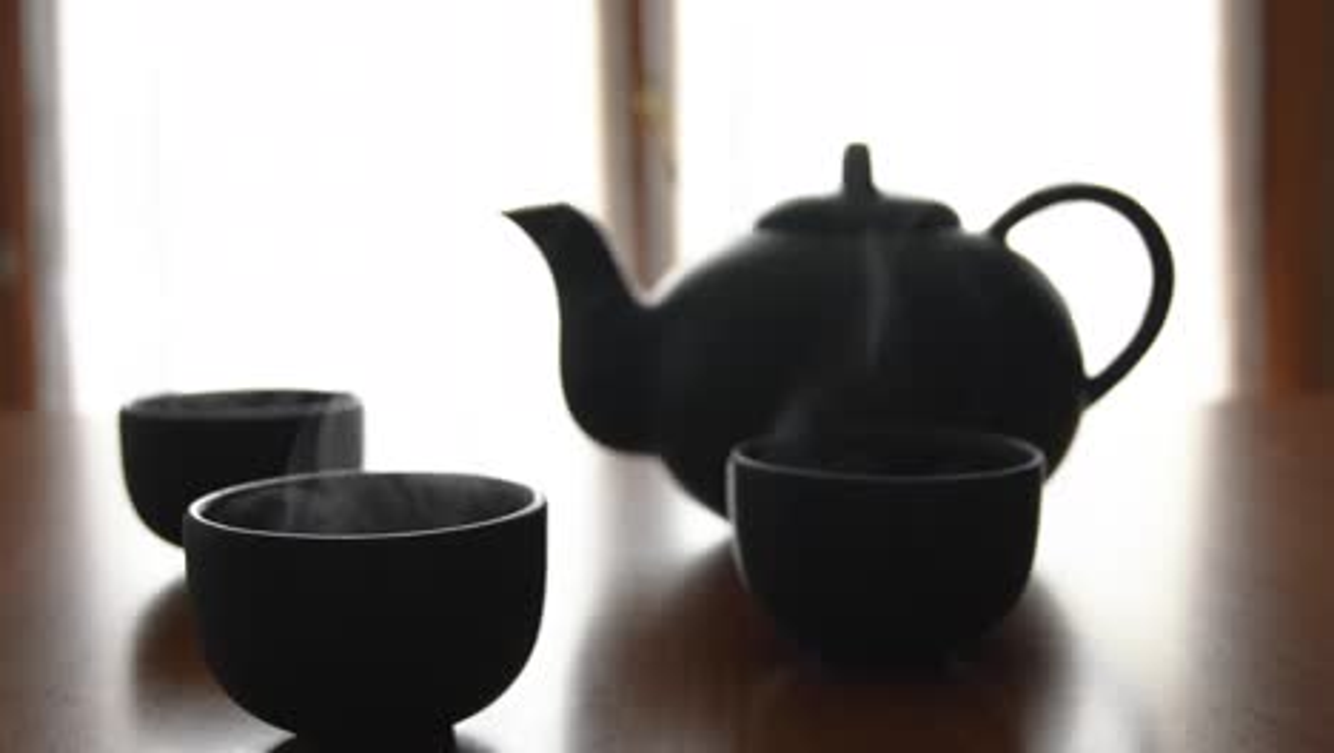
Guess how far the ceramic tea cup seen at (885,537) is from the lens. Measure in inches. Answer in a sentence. Looking through the camera, the ceramic tea cup seen at (885,537) is about 22.8 inches away.
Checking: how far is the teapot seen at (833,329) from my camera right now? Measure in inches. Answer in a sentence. From the lens, the teapot seen at (833,329) is about 27.9 inches away.
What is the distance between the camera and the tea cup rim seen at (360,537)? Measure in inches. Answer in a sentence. The tea cup rim seen at (360,537) is at a depth of 20.2 inches.
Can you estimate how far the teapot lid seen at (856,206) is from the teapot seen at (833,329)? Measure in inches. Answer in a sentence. The teapot seen at (833,329) and the teapot lid seen at (856,206) are 2.3 inches apart.
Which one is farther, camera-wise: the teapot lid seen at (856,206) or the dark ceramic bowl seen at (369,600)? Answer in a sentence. Comparing the teapot lid seen at (856,206) with the dark ceramic bowl seen at (369,600), the object at greater depth is the teapot lid.
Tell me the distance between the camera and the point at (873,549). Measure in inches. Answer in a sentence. In camera coordinates, the point at (873,549) has a depth of 22.9 inches.
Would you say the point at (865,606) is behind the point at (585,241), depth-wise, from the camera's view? no
